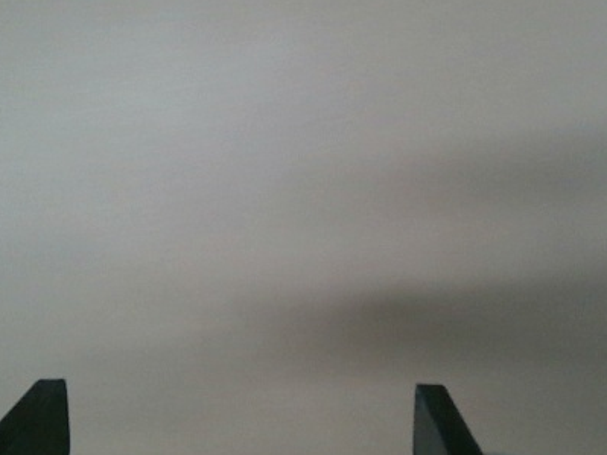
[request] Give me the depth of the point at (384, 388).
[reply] I'd say 11.2 in.
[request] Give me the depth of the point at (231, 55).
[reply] I'd say 10.5 in.
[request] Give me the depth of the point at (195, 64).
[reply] I'd say 10.6 in.
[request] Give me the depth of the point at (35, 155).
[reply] I'd say 11.3 in.
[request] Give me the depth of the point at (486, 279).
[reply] I'd say 10.7 in.
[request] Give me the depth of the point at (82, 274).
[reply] I'd say 11.6 in.
